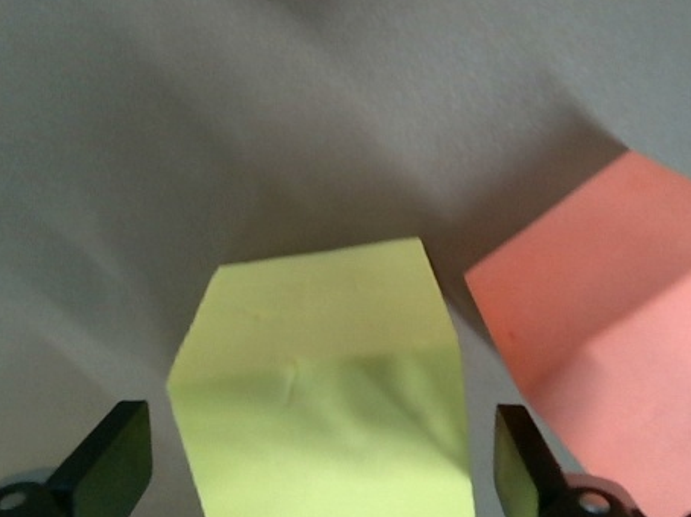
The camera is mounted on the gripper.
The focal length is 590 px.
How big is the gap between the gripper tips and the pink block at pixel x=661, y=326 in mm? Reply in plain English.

Measured at the fingertips, my distance to the pink block at pixel x=661, y=326 is 93 mm.

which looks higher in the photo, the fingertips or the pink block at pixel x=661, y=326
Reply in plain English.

The pink block at pixel x=661, y=326 is higher in the photo.

